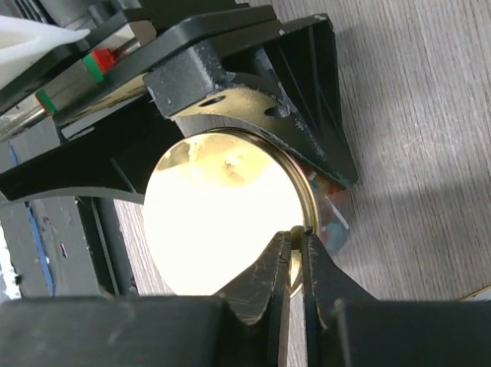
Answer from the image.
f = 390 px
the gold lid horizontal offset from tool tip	Left: 3.0 centimeters.
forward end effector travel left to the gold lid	2.2 centimeters.
